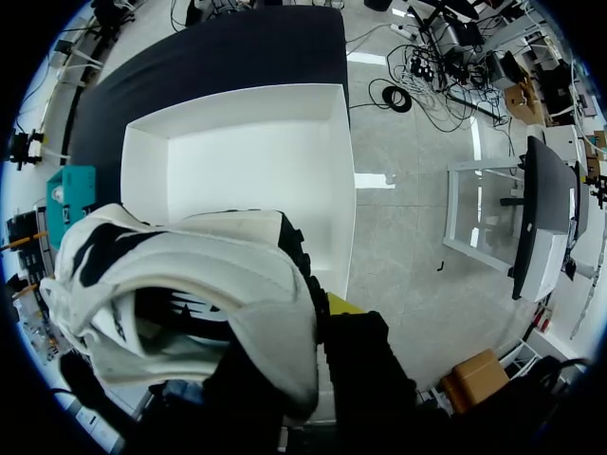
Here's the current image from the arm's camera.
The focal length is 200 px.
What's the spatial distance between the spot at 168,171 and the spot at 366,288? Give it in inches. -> approximately 48.5 inches
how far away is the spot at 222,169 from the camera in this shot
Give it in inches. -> approximately 14.3 inches
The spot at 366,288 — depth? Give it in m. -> approximately 1.217 meters
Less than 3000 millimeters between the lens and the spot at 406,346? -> yep
